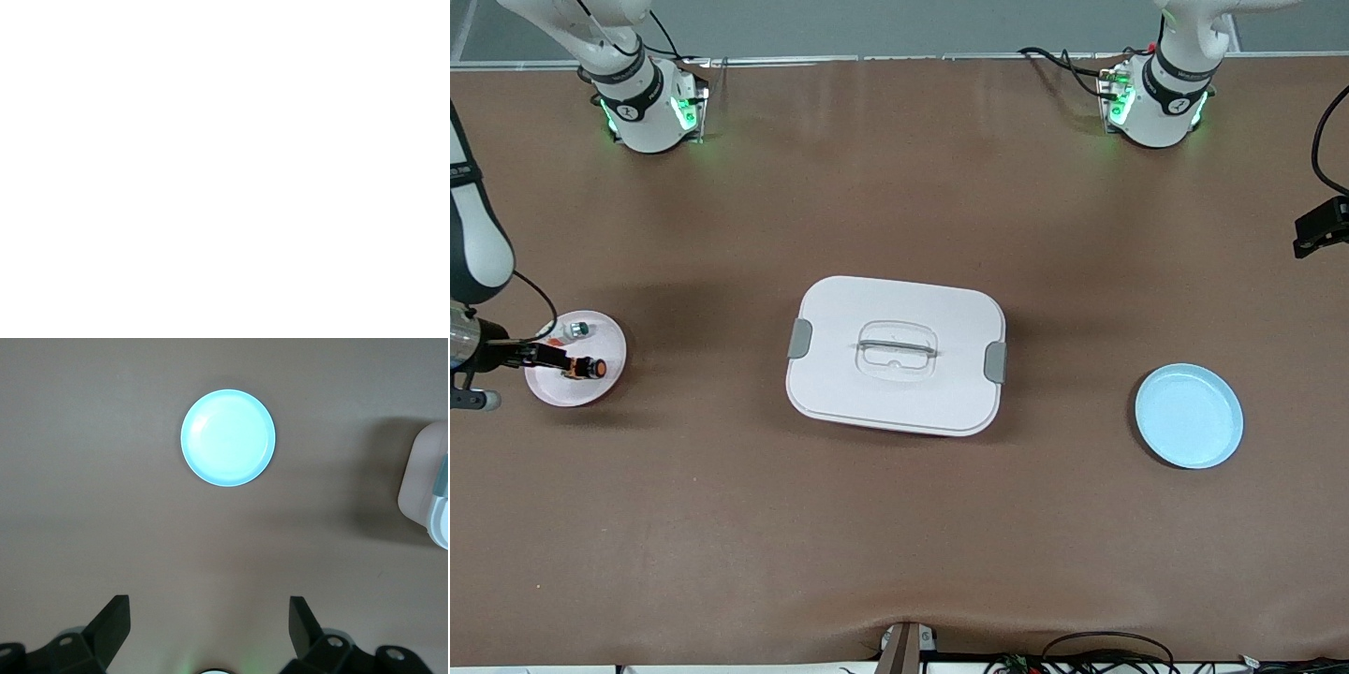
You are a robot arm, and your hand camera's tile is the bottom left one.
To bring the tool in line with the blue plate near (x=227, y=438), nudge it right.
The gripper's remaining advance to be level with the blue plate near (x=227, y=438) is 0.395 meters.
